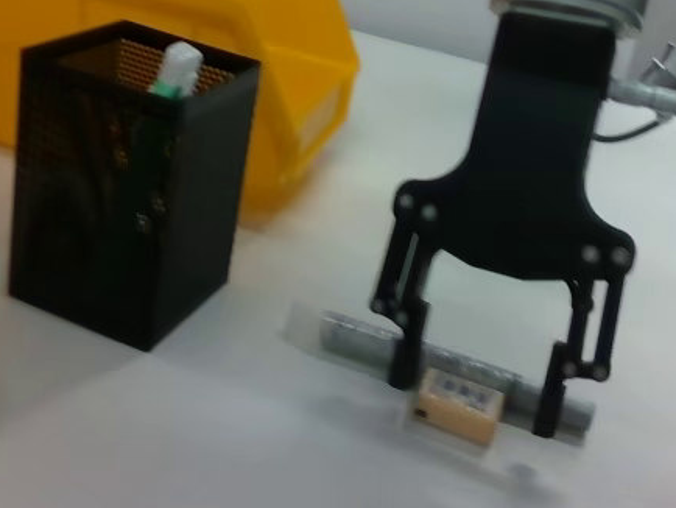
Please estimate the real-world length of the pen holder, taking its longest visible dimension. -> 13.3 centimetres
Give your best guess for how wide the pen holder is. -> 9.5 centimetres
Distance of the pen holder from the lens? -> 35.9 centimetres
